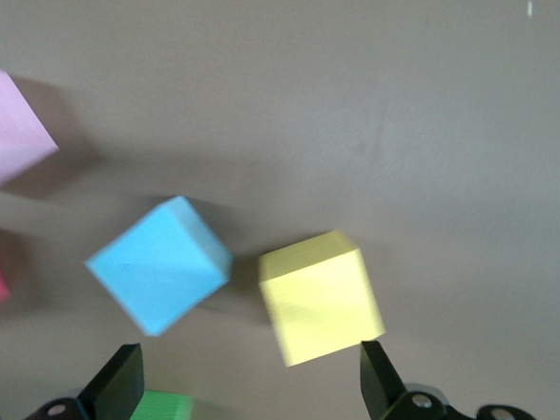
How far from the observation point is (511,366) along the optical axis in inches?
12.33

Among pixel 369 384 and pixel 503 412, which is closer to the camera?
pixel 503 412

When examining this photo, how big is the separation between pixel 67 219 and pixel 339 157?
8.23 inches

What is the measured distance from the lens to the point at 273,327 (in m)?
0.296

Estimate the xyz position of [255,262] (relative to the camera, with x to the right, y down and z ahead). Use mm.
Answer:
(-19, 40, 287)

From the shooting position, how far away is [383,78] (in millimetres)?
272

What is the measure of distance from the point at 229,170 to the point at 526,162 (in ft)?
0.755

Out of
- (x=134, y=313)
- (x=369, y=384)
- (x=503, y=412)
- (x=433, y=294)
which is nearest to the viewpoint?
(x=503, y=412)

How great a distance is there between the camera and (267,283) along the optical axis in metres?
0.227

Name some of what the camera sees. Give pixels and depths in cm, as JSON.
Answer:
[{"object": "loose yellow block", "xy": [321, 297], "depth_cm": 22.9}, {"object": "green cube", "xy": [155, 416], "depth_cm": 27.1}, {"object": "blue block", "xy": [160, 262], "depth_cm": 22.4}]

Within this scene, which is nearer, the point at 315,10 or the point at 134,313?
the point at 134,313

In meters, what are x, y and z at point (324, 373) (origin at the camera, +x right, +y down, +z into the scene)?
(0.037, 0.136, 0.304)

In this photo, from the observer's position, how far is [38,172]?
0.875 feet

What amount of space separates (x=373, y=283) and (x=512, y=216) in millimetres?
123

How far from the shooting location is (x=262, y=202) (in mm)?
280

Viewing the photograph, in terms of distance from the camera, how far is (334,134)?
0.276m

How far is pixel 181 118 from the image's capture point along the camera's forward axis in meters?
0.268

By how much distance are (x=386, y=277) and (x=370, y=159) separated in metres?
0.094
